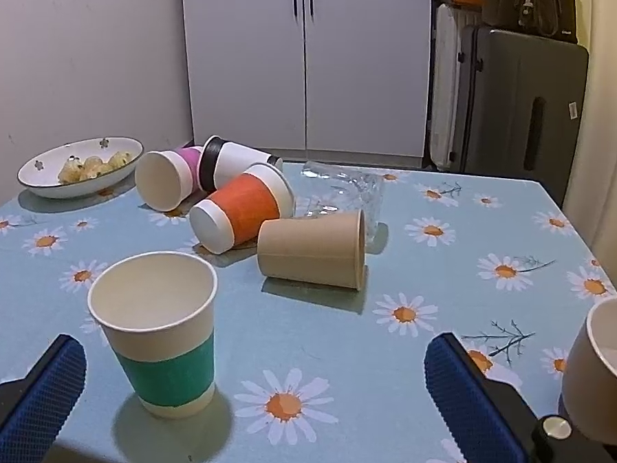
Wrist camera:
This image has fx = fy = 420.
The estimated length of the tan cup at pixel (309, 249) is 90 millimetres.
Out of the tan cup at pixel (309, 249) and the teal-and-white paper cup at pixel (152, 302), the one further from the camera is the tan cup.
Edge to edge, the tan cup at pixel (309, 249) spans 54 millimetres.
